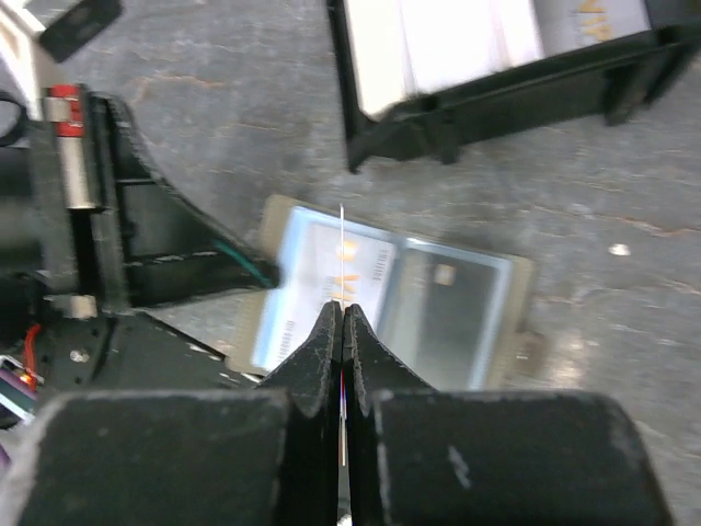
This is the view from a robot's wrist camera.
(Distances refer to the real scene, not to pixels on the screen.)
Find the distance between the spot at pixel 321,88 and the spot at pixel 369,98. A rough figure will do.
9 centimeters.
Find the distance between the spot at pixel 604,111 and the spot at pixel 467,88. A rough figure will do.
10 centimeters.
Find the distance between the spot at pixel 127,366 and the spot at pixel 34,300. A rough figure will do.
10 centimeters.
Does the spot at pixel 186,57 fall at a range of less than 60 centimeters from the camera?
Yes.
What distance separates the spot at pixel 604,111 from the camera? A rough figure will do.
23 centimeters.
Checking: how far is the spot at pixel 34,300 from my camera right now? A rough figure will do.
34 centimeters.
